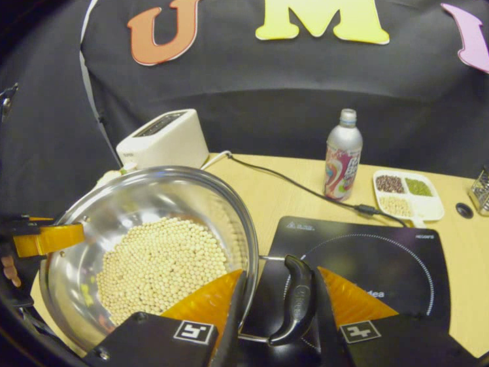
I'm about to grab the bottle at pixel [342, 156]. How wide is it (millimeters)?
65
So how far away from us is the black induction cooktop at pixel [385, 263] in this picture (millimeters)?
248
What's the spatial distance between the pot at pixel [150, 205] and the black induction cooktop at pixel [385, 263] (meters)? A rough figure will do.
0.33
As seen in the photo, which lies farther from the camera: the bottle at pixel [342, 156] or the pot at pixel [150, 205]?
bottle
